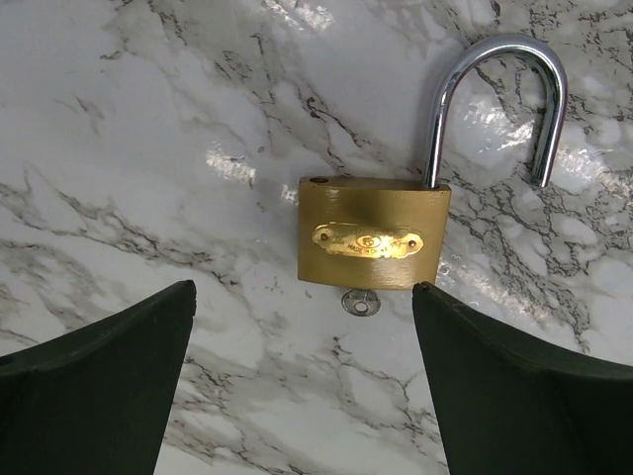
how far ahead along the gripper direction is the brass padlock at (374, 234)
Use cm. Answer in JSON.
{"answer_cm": 3.0}
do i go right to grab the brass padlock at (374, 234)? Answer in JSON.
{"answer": true}
